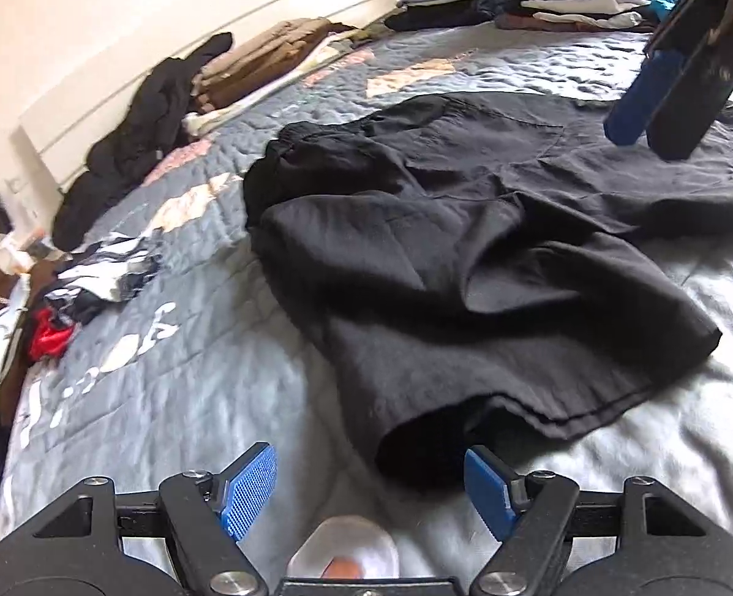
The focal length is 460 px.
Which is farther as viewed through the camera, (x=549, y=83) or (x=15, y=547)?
(x=549, y=83)

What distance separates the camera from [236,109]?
124.6 cm

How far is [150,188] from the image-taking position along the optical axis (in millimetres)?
1080

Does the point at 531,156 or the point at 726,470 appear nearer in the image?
the point at 726,470

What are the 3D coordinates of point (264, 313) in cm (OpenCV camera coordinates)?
(-9.1, 1.3, 40.3)

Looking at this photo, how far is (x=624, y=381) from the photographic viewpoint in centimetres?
21.7

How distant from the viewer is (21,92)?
50.56 inches

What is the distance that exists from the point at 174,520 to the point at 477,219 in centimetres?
28.5

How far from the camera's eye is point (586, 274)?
0.257 meters

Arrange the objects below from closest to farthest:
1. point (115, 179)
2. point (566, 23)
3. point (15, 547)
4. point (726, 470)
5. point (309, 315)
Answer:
point (15, 547) → point (726, 470) → point (309, 315) → point (566, 23) → point (115, 179)

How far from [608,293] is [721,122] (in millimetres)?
309

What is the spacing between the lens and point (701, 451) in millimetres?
170

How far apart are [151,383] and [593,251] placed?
38.5cm

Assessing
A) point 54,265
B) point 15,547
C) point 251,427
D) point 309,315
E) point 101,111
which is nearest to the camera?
point 15,547

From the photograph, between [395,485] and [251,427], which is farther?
[251,427]

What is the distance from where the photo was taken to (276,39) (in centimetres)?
129.2

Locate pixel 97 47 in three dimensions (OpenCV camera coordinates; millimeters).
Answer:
(-1017, -986, 1344)

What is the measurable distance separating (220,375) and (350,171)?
22.0cm

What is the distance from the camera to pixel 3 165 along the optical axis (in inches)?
53.91

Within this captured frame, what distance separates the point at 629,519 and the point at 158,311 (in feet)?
1.703

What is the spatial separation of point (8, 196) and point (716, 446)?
211.8cm

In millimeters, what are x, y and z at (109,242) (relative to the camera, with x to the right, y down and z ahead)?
(-448, -106, 715)

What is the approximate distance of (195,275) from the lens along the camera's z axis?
0.529 metres
